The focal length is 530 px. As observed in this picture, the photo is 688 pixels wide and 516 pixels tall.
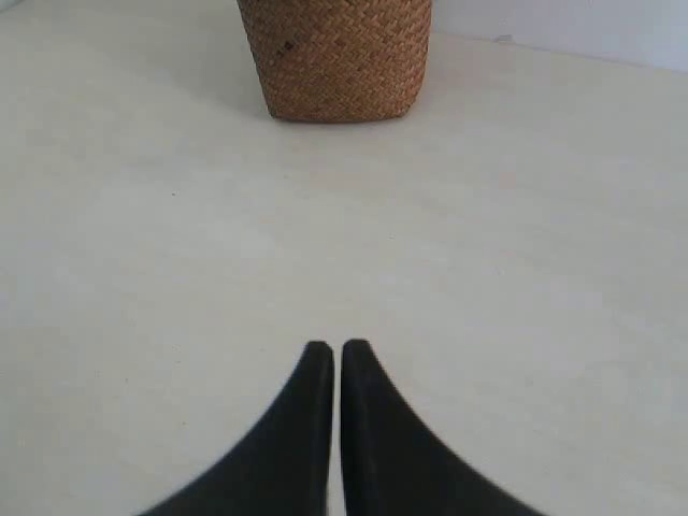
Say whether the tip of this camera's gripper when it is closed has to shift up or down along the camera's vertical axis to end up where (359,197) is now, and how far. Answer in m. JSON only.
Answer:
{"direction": "up", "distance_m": 0.070}

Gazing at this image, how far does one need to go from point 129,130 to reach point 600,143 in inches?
20.54

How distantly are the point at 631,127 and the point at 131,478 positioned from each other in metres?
0.555

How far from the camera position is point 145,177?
22.48 inches

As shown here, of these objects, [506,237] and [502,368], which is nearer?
[502,368]

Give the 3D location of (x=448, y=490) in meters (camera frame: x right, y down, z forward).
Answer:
(0.013, 0.031, 0.064)

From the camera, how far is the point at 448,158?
1.801 ft

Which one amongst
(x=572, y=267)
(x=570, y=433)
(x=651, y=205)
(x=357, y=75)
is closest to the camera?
(x=570, y=433)

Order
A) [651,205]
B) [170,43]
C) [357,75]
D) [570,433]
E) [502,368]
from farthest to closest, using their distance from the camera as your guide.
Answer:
[170,43] > [357,75] > [651,205] > [502,368] > [570,433]

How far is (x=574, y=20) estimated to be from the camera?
2.042ft

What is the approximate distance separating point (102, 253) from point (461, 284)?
332 millimetres

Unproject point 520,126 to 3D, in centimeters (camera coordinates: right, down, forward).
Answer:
(19.1, -11.7, 57.2)

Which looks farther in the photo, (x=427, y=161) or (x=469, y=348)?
(x=427, y=161)

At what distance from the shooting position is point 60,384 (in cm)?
41.4

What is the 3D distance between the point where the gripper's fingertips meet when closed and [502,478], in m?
0.273

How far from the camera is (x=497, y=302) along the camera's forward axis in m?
0.428

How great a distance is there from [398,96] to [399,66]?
0.113 feet

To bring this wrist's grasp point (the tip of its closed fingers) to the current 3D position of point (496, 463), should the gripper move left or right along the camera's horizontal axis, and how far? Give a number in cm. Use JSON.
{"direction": "right", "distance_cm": 10.0}

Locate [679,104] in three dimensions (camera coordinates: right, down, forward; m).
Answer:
(0.360, -0.139, 0.571)

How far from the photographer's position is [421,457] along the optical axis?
73mm

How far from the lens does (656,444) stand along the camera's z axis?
34.6 centimetres

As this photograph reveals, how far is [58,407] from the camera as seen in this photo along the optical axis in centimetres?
40.0

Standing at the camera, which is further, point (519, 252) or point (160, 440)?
point (519, 252)

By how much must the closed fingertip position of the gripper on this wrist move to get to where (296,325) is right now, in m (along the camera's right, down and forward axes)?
(-0.037, 0.041, 0.310)

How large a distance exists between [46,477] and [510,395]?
1.068ft

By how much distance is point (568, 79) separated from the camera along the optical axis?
24.43 inches

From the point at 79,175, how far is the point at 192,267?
20.5 centimetres
